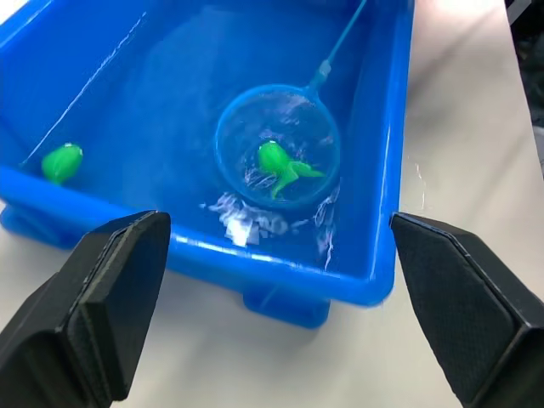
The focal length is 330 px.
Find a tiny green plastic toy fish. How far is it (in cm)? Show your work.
Location: (61, 163)
Opposite edges: (55, 149), (71, 176)
Apparent size = √((71 − 55)² + (176 − 149)²) = 31 px
Physical size ≈ 1.6 cm
Distance from the camera = focal length × physical size / apparent size = 330 × 1.6 / 31 = 17.0 cm
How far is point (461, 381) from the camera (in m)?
0.068
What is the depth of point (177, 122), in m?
0.203
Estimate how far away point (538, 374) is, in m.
0.056
